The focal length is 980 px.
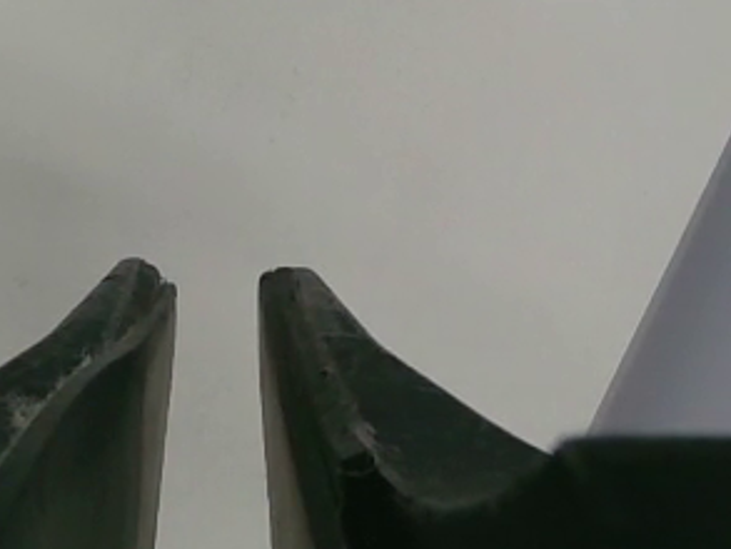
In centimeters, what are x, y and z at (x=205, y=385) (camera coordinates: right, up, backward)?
(-5.3, -3.7, -32.4)

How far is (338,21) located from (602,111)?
0.420 ft

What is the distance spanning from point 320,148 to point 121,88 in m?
0.07

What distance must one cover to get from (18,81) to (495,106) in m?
0.17

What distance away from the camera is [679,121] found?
1.369ft

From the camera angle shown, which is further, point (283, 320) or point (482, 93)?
point (482, 93)

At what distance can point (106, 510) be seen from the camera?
78mm

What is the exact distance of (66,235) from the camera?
28.2 centimetres

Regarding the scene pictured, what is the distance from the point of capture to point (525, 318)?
399 mm

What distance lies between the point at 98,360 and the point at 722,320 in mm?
411

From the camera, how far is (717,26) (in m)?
0.41

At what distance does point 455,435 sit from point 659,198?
1.187 feet

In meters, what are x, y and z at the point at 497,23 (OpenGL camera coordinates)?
(0.047, 0.089, -0.350)

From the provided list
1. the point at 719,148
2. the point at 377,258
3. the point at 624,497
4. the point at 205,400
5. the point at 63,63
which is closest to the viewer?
the point at 624,497

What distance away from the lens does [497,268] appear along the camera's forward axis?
0.38 metres

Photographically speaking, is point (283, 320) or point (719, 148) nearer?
point (283, 320)

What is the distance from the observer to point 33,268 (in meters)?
0.28

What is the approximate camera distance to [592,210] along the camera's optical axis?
1.324 ft

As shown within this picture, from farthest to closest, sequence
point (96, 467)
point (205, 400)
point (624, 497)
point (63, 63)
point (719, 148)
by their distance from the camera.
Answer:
1. point (719, 148)
2. point (205, 400)
3. point (63, 63)
4. point (96, 467)
5. point (624, 497)

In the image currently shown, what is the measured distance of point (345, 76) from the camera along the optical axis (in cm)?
32.1

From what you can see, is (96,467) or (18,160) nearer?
(96,467)

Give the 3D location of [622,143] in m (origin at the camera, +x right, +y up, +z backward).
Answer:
(0.102, 0.052, -0.402)

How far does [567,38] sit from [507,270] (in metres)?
0.09
